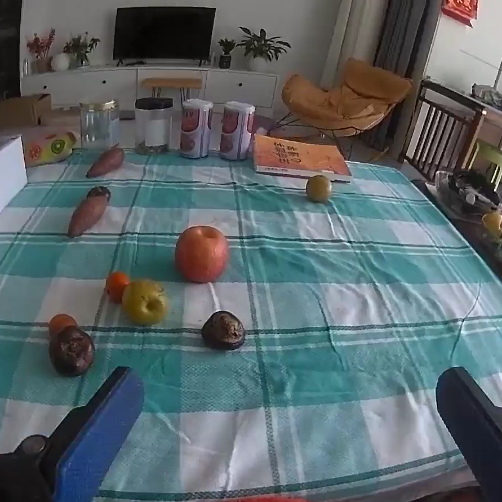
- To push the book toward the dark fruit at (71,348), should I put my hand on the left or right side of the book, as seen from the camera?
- right
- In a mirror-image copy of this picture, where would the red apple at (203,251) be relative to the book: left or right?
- right
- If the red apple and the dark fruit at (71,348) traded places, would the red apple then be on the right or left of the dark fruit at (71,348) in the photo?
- left
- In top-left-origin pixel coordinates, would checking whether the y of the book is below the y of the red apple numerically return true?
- yes
